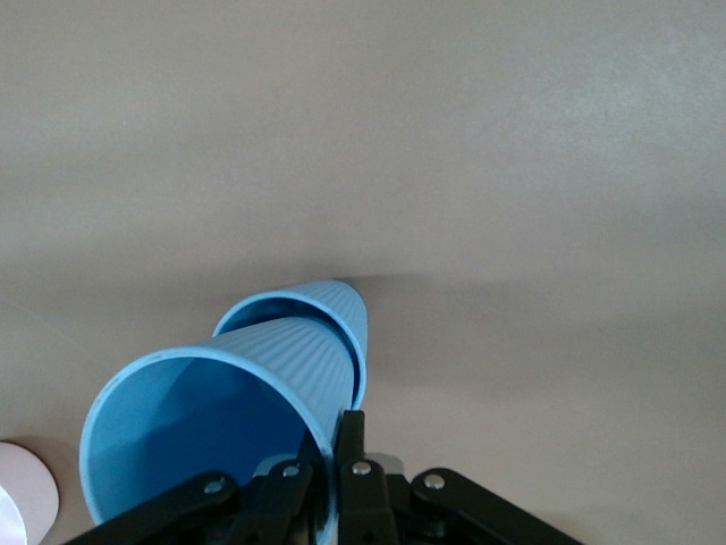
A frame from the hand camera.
Query: What's the distance from my viewpoint to the held cup located at column 217, row 421? Round it. Not visible? Then just say skip.
Result: About 20 cm.
